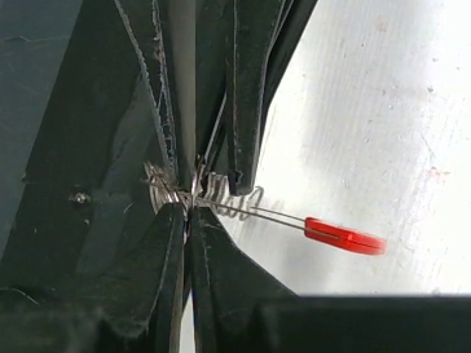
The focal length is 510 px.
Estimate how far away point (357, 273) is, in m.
0.31
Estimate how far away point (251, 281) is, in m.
0.09
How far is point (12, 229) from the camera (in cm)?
39.5
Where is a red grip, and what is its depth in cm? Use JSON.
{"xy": [348, 239], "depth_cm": 31.6}
